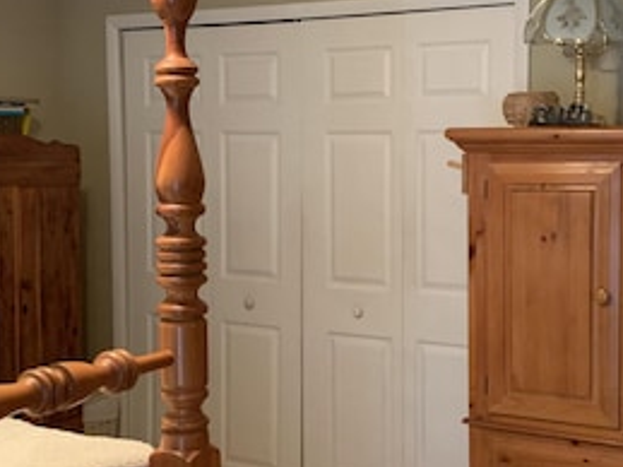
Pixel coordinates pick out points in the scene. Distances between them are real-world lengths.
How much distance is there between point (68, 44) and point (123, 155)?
20.2 inches

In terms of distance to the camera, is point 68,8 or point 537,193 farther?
point 68,8

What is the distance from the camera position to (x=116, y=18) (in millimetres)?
4481

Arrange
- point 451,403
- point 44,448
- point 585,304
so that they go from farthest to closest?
point 451,403 > point 585,304 > point 44,448

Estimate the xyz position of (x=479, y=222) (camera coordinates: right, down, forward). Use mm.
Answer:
(487, -31, 3273)

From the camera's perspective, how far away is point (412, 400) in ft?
13.1

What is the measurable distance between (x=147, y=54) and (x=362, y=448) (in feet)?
5.72

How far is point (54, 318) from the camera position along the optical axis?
4007 mm

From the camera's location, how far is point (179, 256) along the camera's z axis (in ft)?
6.16

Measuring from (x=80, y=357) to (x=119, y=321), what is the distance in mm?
406

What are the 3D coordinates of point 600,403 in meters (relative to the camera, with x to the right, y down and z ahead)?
(0.80, 0.47, 3.14)

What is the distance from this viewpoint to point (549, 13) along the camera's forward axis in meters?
3.36

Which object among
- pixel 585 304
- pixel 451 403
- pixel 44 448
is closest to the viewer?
pixel 44 448

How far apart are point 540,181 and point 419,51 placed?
894 mm

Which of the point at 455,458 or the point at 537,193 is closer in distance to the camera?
the point at 537,193

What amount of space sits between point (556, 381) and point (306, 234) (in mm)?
1278

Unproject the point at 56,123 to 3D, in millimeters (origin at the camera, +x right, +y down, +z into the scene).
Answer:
(-1040, -446, 4624)

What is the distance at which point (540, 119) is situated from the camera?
3.35 m

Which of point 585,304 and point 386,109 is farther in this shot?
point 386,109

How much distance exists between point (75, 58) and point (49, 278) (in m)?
1.05

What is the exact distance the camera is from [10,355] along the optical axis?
3851 mm

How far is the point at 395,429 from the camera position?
13.3 ft

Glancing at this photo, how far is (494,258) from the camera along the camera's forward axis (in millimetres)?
3257
